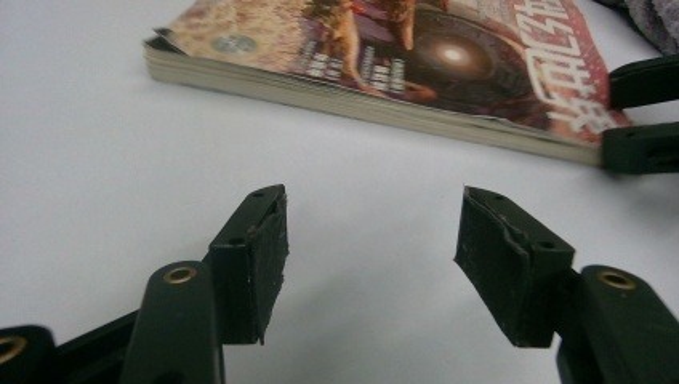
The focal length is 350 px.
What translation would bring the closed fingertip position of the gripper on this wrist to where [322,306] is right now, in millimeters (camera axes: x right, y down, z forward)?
(-16, 33, 9)

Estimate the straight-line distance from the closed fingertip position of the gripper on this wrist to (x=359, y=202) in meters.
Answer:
0.036

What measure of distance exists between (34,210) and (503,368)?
0.589 feet

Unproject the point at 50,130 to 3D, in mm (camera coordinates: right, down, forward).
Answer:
(-128, -28, 153)

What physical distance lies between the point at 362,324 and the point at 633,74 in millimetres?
199

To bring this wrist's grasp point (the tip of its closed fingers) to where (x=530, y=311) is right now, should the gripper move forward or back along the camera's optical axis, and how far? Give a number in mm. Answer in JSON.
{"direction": "back", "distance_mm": 48}

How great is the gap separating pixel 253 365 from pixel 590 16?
1.158 ft

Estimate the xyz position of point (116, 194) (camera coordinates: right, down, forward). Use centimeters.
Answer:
(-9.0, 0.1, 13.8)

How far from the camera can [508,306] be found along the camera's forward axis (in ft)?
0.229

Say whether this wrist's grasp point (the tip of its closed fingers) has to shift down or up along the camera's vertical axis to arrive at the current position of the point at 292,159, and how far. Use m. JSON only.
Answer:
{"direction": "up", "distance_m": 0.023}

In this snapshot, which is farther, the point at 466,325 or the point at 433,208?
the point at 433,208

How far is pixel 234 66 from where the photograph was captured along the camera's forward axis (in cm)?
17.5

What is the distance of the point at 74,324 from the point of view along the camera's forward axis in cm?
11.0

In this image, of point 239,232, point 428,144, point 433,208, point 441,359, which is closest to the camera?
point 239,232

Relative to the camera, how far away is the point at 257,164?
155mm

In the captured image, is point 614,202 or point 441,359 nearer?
point 441,359

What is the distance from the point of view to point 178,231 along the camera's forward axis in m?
0.132

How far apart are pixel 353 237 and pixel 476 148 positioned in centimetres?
8.5

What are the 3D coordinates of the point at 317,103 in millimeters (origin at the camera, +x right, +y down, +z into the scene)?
(-11, -46, 178)

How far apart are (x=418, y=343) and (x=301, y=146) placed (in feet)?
0.318

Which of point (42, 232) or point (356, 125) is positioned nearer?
point (42, 232)

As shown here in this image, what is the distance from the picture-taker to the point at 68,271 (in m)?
0.119

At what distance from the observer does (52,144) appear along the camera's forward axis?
0.148 m

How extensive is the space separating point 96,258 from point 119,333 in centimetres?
8.2

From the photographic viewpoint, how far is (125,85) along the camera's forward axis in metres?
0.174

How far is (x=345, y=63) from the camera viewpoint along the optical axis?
0.192m

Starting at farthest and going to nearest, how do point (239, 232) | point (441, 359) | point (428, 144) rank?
point (428, 144) → point (441, 359) → point (239, 232)
